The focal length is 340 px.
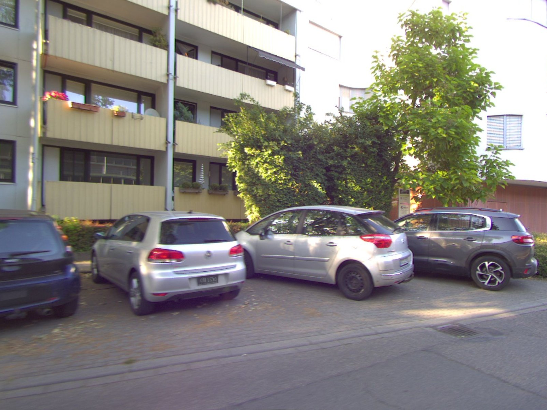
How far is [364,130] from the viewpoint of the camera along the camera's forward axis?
12.5 metres

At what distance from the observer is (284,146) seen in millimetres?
11625

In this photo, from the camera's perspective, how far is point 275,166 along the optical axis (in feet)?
37.2

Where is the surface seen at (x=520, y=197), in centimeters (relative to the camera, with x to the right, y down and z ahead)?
(1360, -41, 1819)

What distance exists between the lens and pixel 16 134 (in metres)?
12.7

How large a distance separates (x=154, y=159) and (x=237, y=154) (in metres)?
5.66

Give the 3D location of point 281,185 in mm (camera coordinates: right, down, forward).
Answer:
(266, -654, 11427)

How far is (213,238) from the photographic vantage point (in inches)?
202

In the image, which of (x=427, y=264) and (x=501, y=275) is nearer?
(x=501, y=275)

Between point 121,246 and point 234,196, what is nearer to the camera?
point 121,246

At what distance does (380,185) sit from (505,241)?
653cm

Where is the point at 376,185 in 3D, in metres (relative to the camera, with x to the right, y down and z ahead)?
(4.01, -0.74, 13.05)

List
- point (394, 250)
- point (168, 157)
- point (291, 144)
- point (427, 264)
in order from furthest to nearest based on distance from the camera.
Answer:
point (168, 157), point (291, 144), point (427, 264), point (394, 250)

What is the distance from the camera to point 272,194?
37.3 feet

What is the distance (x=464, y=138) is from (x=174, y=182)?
1135cm

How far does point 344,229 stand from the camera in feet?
20.7

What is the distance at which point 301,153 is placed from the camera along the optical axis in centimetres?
1192

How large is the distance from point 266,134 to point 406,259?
258 inches

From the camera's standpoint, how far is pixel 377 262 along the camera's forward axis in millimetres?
5825

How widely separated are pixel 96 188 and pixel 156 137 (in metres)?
3.02

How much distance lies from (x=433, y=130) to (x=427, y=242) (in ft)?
15.9

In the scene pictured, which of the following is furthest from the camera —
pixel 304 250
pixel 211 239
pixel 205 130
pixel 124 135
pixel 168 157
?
pixel 205 130

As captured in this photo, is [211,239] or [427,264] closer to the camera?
[211,239]
